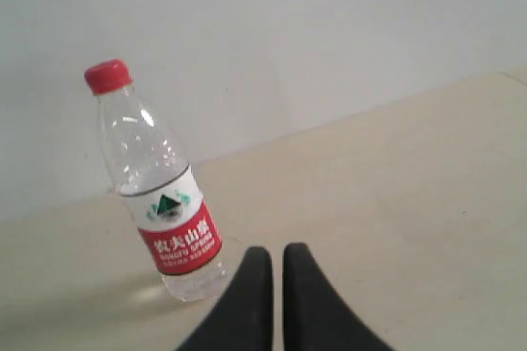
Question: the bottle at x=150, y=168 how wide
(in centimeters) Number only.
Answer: 6.3

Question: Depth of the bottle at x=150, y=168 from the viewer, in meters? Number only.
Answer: 0.388

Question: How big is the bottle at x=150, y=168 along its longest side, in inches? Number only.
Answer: 9.1

